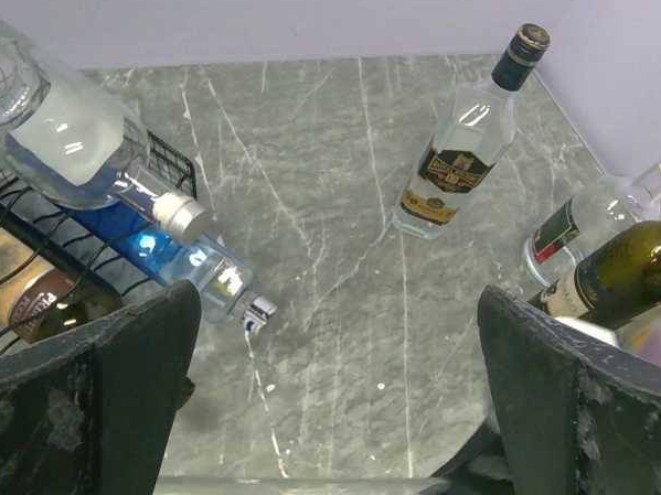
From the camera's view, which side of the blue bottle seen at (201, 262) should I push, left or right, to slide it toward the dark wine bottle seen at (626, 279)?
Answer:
left
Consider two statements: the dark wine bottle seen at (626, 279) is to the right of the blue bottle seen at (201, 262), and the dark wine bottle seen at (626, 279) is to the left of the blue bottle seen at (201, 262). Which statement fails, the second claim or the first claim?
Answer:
the second claim
